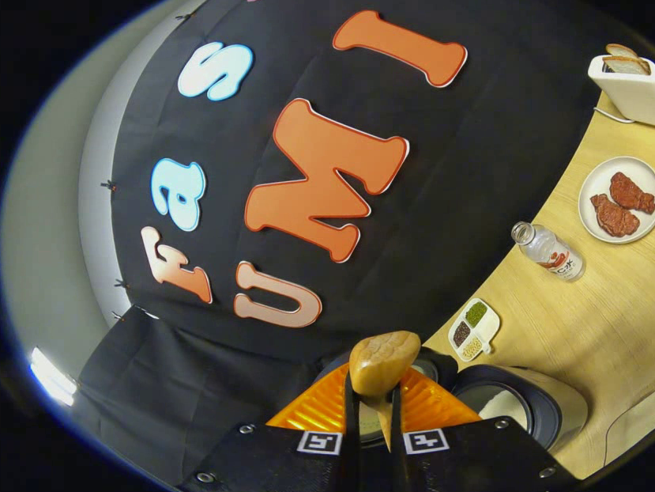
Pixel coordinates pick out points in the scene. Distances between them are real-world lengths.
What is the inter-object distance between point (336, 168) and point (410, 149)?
16.9 centimetres

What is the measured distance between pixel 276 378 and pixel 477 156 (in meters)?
1.079

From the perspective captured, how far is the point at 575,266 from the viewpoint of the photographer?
0.280 meters

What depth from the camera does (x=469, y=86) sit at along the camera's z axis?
0.390 meters

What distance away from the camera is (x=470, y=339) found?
0.537m

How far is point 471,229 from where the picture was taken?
0.563m

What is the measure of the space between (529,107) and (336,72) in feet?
1.534

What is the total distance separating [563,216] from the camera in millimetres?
383

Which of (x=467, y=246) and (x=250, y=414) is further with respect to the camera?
(x=250, y=414)

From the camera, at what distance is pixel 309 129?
0.505 meters

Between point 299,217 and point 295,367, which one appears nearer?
point 299,217

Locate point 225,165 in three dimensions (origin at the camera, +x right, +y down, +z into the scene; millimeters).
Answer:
(-266, -227, 581)

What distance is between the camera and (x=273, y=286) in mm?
752

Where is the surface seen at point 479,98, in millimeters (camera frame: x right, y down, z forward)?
(319, -383, 399)

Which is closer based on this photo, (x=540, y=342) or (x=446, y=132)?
(x=540, y=342)

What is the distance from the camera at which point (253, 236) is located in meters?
0.668

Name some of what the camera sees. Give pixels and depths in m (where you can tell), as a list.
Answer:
- desk (620, 316)
- bottle (548, 251): 0.286 m
- toaster (640, 96)

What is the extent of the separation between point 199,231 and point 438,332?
32.88 inches
